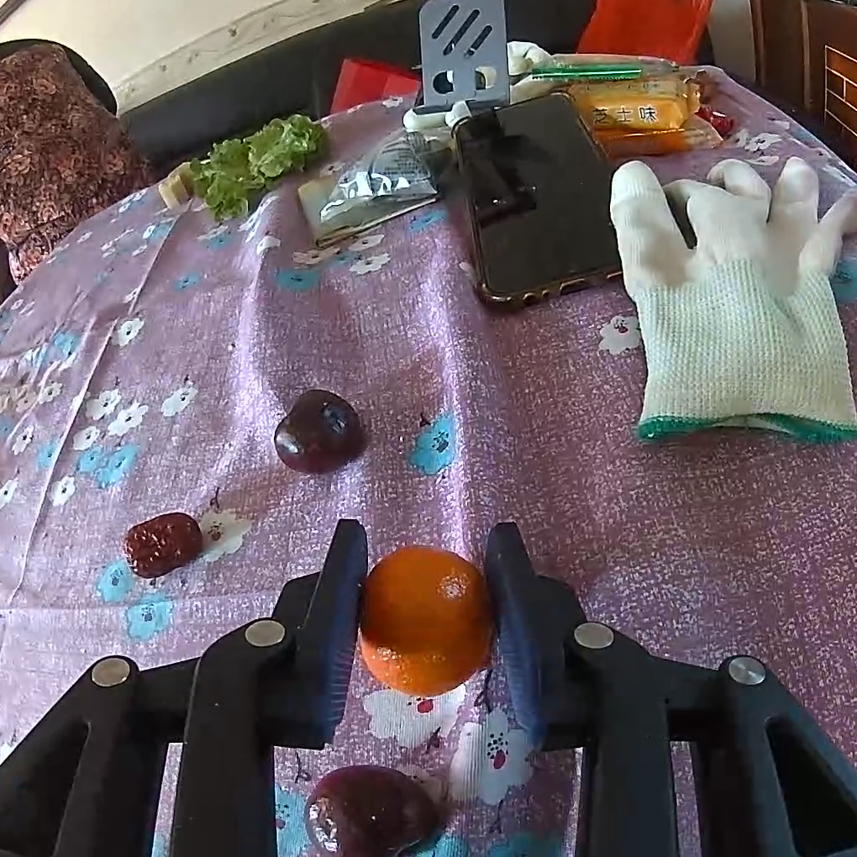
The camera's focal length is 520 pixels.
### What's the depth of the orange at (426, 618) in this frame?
Roughly 10.0 cm.

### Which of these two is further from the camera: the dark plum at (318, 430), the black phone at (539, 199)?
The black phone, by depth.

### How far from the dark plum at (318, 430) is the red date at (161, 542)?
Around 7.2 cm.

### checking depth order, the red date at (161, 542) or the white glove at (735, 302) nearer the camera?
The white glove is nearer.

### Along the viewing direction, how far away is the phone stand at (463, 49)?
Roughly 25.7 cm from the viewpoint.

